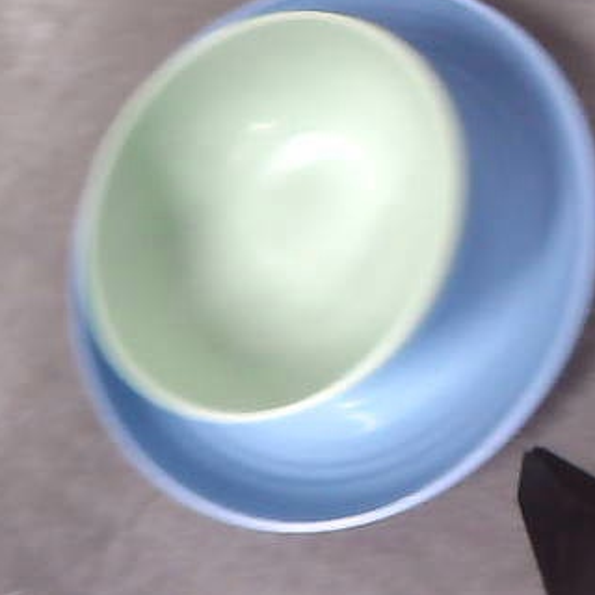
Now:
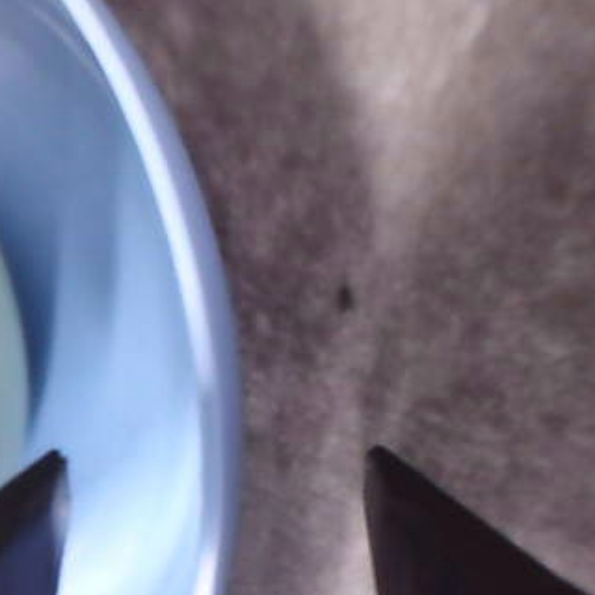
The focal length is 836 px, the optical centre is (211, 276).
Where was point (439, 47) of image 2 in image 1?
out of view
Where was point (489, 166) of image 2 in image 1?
out of view
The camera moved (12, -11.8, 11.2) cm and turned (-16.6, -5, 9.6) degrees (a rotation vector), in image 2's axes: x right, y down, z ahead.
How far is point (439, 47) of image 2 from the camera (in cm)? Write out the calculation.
Match in image 1: out of view, so can't triangulate
Estimated depth: about 11.6 cm
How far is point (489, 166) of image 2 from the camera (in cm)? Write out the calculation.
Match in image 1: out of view, so can't triangulate
Estimated depth: about 11.4 cm
